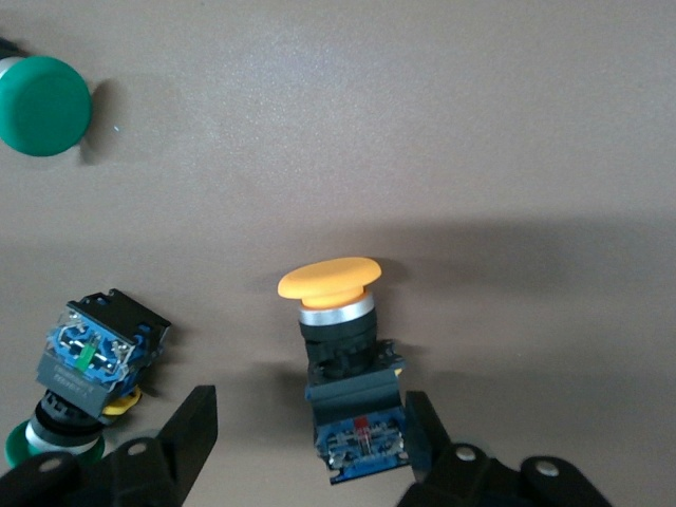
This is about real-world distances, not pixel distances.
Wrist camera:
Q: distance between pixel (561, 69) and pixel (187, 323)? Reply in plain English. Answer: They're about 0.185 meters apart.
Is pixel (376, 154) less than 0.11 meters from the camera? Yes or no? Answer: no
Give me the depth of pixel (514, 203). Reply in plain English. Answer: 0.158 meters, roughly.
